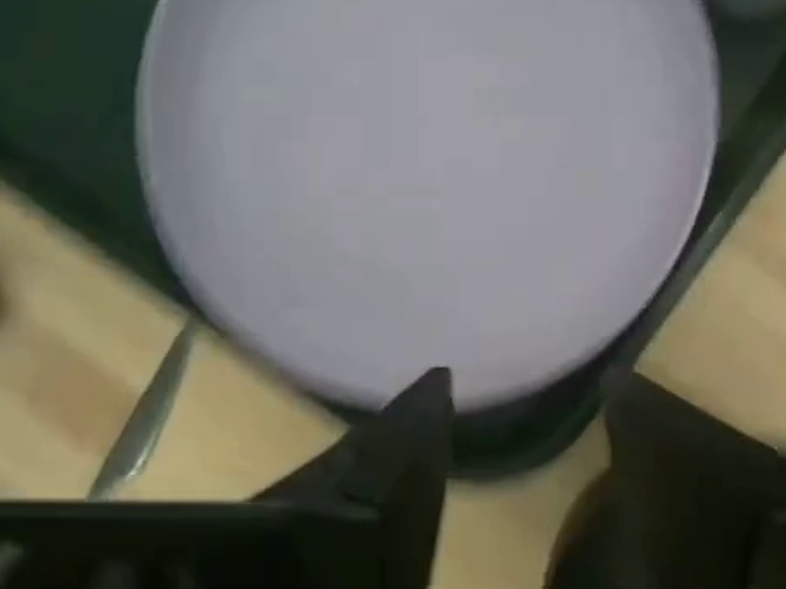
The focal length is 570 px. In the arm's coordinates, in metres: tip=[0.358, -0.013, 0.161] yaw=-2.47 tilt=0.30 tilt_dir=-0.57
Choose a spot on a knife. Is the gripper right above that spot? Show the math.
Knife: at (132, 451)
Going straight down, the gripper lands at: (530, 305)
Gap right in the image ≈ -0.216 m
Gap up in the image ≈ -0.085 m
Image right, in the arm's axes = (cos(yaw), sin(yaw)) = (cos(-2.47), sin(-2.47)) = (-0.783, -0.622)
Image up, in the arm's axes = (-sin(yaw), cos(yaw)) = (0.622, -0.783)
Move = gap right × image right + gap up × image up = -0.216 × (-0.783, -0.622) + (-0.085) × (0.622, -0.783) = (0.116, 0.201) m
Goal = tip + move = (0.358, -0.013) + (0.116, 0.201) = (0.474, 0.188) m
Distance to move = √(0.116² + 0.201²) = 0.232 m
Lined up (within 0.02 m)? 0.232 ≥ 0.02, so no
